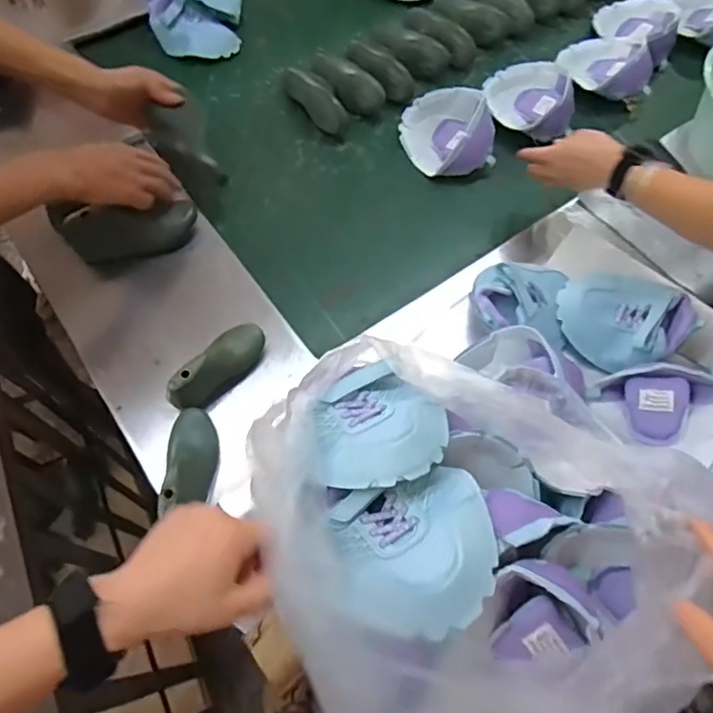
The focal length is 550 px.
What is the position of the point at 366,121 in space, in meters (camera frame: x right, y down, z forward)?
(0.017, -0.402, 0.940)

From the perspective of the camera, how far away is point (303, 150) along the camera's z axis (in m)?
0.905

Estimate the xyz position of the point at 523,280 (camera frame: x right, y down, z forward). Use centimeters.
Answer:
(21.6, -9.8, 70.9)

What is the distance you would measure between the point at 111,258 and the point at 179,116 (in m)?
0.235

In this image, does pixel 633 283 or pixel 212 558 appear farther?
pixel 633 283

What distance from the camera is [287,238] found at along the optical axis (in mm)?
865

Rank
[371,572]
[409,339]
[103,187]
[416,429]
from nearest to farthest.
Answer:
[371,572] < [416,429] < [103,187] < [409,339]

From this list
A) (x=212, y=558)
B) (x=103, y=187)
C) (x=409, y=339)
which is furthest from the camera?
(x=409, y=339)

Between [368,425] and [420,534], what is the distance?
10.4cm

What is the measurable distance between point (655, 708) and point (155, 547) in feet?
1.168

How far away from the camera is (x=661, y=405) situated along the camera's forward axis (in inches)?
24.62

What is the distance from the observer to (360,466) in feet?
1.491

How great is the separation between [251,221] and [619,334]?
542 millimetres

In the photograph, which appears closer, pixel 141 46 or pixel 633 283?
pixel 633 283

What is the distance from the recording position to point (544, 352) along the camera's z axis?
65.4 cm

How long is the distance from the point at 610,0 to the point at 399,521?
1.179 metres

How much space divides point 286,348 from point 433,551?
0.382 metres

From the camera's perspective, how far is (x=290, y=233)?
34.13 inches

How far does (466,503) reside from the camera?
43.5 centimetres

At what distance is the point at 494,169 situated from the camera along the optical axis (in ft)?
2.968

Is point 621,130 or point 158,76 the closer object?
point 158,76

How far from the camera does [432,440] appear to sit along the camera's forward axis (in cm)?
45.5

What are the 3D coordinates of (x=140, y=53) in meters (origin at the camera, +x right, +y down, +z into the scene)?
(-0.388, -0.545, 0.988)
